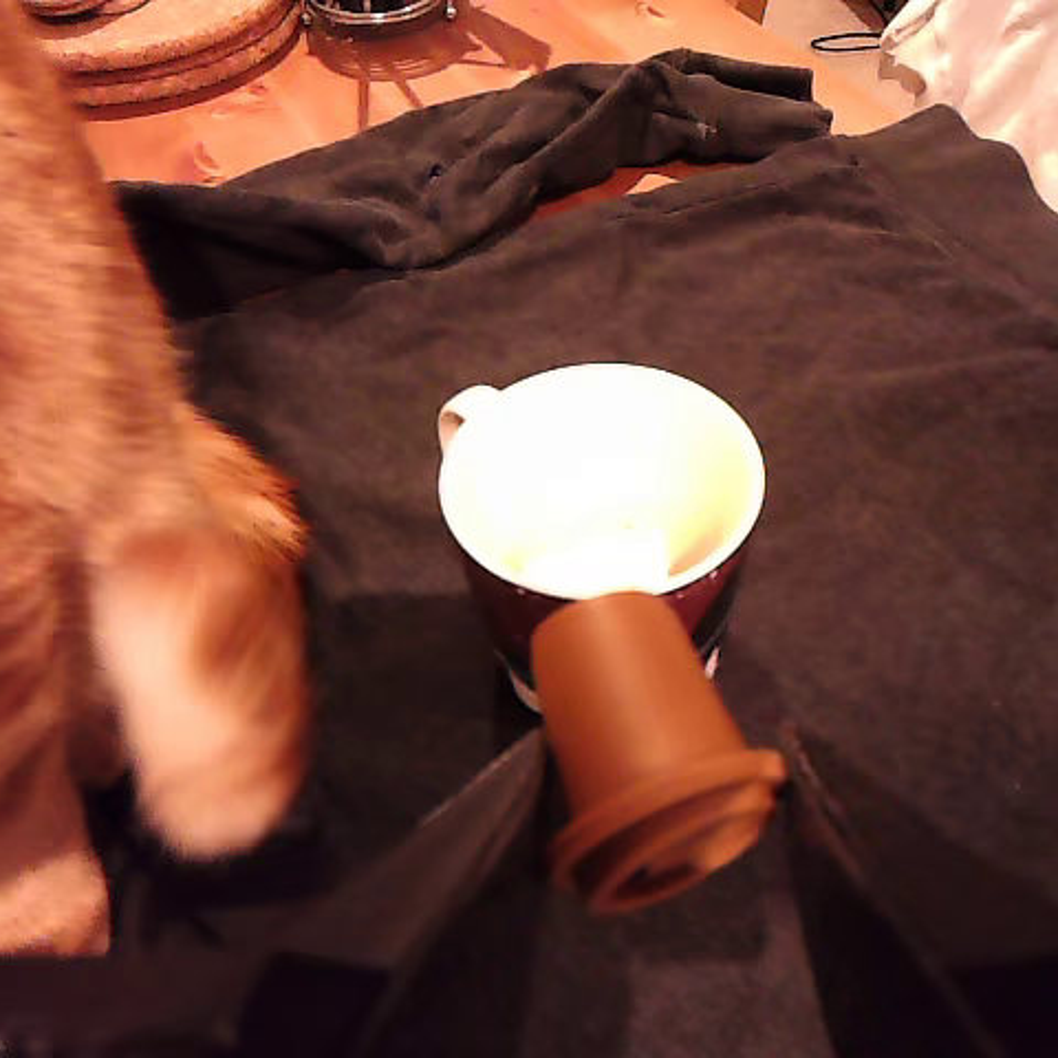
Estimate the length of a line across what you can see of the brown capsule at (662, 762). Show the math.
Actual size ~ 3.8 cm
Edges: (646, 595), (676, 894)
Apparent size = sqrt((676 - 646)**2 + (894 - 595)**2) = 301 px
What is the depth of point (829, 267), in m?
0.425
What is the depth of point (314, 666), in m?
0.302
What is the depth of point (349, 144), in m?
0.479
